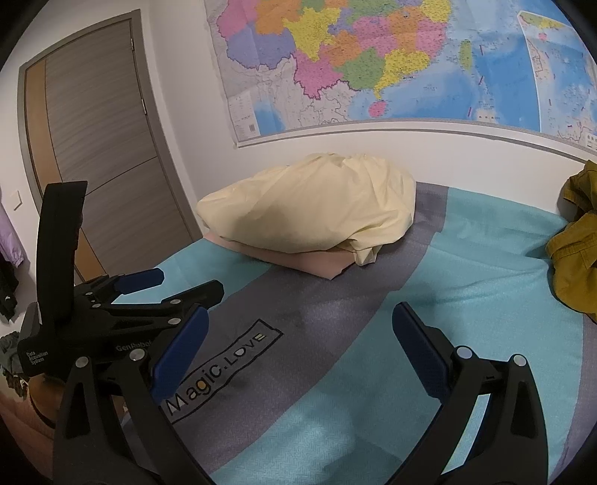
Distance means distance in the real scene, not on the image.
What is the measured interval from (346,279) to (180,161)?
1324 millimetres

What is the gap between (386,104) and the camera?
291 mm

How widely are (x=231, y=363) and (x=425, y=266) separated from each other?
230 millimetres

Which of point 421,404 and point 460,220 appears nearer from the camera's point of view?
point 421,404

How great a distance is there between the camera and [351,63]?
28.2cm

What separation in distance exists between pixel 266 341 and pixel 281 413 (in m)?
0.077

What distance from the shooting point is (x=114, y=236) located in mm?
985

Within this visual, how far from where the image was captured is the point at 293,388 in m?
0.157

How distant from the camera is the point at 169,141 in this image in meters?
1.122

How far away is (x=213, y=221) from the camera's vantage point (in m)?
0.366

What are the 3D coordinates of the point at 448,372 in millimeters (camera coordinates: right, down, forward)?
(52, 44, 58)

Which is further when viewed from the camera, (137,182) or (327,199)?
(137,182)

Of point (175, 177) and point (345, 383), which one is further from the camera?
point (175, 177)

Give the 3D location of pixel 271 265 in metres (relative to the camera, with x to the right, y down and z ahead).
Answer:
(-0.037, 0.028, 0.310)

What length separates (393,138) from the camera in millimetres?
319

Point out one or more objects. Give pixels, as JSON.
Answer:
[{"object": "door", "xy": [101, 149]}]

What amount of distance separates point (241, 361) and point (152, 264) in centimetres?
131.2

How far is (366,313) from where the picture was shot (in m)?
0.205
